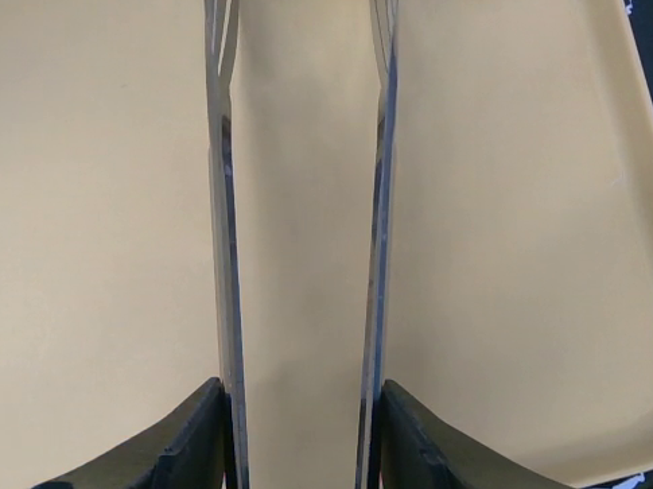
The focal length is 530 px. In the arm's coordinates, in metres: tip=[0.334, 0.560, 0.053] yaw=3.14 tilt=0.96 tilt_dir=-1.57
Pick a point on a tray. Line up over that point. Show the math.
Tray: pixel (42, 315)
Where the gripper would land: (302, 387)
Gap right in the picture ≈ -0.089 m
Gap up in the picture ≈ 0.025 m
Picture right, in the arm's axes = (cos(yaw), sin(yaw)) = (cos(3.14), sin(3.14)) = (-1.000, 0.002)
Picture up, in the arm's axes = (-sin(yaw), cos(yaw)) = (-0.002, -1.000)
Move = gap right * picture right + gap up * picture up = -0.089 * (-1.000, 0.002) + 0.025 * (-0.002, -1.000) = (0.089, -0.025) m
Goal = tip + move = (0.334, 0.560) + (0.089, -0.025) = (0.423, 0.535) m
Length of the move = sqrt(0.089^2 + (-0.025)^2) = 0.092 m
Lined up before moving (within 0.02 m)? 0.092 >= 0.02, so no
